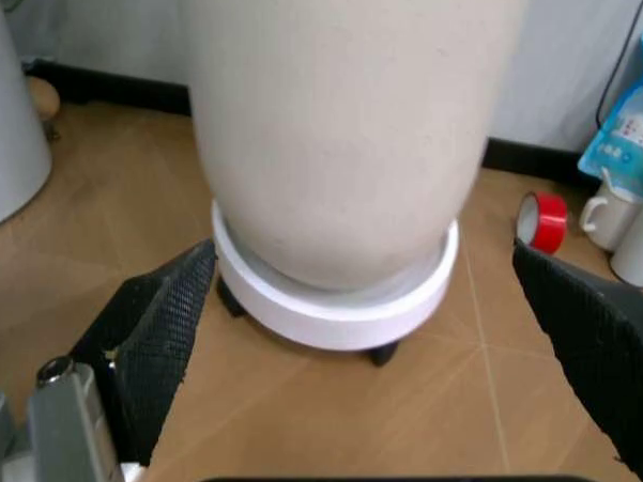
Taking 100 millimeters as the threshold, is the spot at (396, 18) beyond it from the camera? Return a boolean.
true

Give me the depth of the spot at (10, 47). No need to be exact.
600 millimeters

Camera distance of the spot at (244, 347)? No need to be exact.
512 millimeters

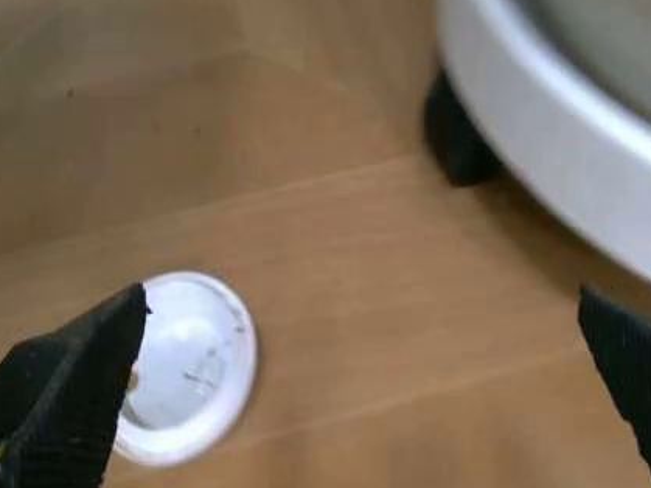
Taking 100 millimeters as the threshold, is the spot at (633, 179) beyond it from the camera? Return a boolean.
true

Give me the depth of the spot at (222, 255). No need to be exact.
318 millimeters

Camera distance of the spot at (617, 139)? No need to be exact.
224 millimeters

